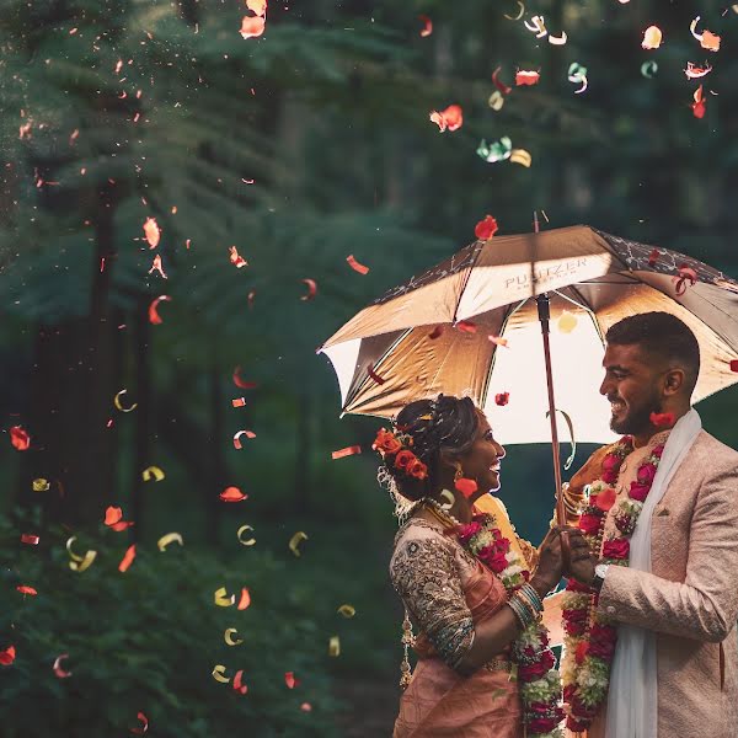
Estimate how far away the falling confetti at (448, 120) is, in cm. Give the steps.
Opposite edges: (429, 118), (463, 118)
Physical size: about 19.9 cm
Apparent size = 463 - 429 = 34 px
Focal length: about 1400 px
Distance from the camera = focal length * physical size / apparent size = 1400 * 19.9 / 34 = 819.4 cm
